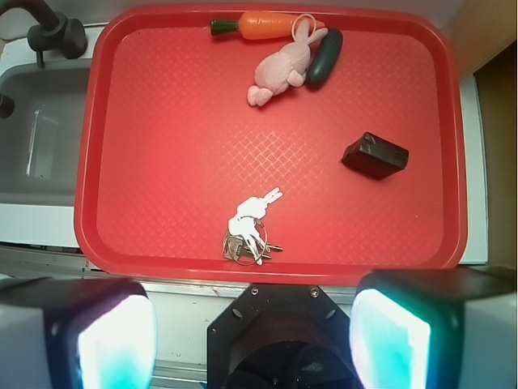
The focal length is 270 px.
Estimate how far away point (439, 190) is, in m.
0.312
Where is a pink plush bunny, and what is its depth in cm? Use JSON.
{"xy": [282, 67], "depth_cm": 28.1}
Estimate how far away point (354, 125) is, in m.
0.319
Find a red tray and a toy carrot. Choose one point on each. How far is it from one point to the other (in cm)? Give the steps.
Red tray: pixel (162, 203), depth: about 31.2 cm
Toy carrot: pixel (263, 26), depth: about 31.2 cm
Difference across the image: about 24.3 cm
Depth difference = 31.2 - 31.2 = 0.0 cm
Total distance = sqrt(difference across the image^2 + depth difference^2) = sqrt(24.3^2 + 0.0^2) = 24.3 cm
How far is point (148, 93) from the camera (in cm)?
32.4
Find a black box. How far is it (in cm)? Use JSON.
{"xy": [375, 156], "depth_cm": 27.2}
